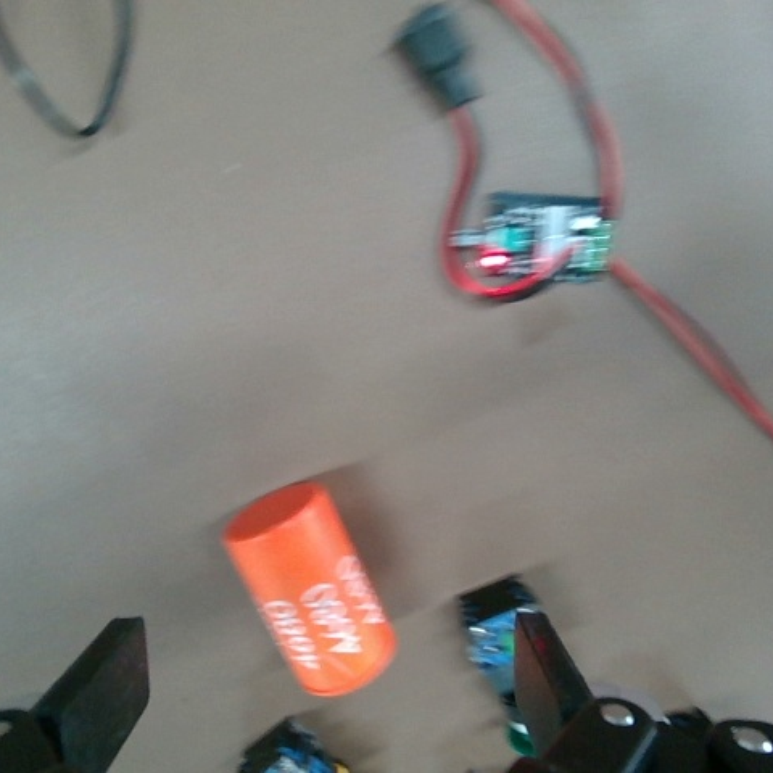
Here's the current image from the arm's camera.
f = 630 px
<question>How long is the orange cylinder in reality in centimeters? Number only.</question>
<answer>9.0</answer>
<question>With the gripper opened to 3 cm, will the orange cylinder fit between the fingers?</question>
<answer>nope</answer>
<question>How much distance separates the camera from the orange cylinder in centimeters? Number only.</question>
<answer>24.8</answer>
